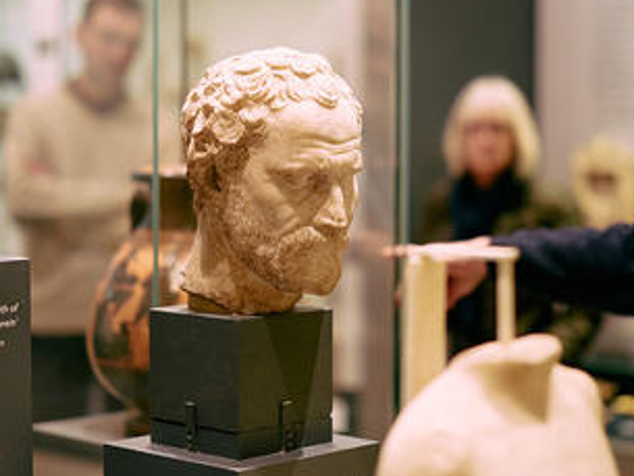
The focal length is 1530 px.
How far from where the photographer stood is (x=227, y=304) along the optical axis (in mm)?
2625

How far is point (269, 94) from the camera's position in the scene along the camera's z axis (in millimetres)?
2510

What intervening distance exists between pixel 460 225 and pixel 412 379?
3571mm

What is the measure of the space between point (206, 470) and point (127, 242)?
2.66 feet

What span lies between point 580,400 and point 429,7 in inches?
145

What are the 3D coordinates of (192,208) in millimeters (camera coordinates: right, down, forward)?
(-239, -56, 2931)

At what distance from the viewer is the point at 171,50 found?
3216 mm

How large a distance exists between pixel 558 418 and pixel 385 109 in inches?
62.1

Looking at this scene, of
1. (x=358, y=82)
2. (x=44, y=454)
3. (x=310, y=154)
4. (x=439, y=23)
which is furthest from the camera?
(x=439, y=23)

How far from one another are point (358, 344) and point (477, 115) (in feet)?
3.19

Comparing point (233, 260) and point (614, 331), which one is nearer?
point (233, 260)

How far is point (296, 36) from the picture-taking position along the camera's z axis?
482 cm

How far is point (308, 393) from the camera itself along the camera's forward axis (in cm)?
269

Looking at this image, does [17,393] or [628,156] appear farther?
[628,156]

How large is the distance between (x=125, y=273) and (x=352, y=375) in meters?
2.16

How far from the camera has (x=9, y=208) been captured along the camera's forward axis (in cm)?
389

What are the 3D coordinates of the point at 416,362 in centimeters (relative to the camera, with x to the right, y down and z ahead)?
(14, 17, 209)

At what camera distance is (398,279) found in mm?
3252

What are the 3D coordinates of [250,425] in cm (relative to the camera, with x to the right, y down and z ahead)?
(-11, 31, 259)

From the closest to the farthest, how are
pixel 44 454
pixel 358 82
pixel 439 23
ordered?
1. pixel 44 454
2. pixel 358 82
3. pixel 439 23

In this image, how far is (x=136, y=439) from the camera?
277 centimetres

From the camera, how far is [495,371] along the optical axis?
206 cm

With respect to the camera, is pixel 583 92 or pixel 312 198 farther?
pixel 583 92
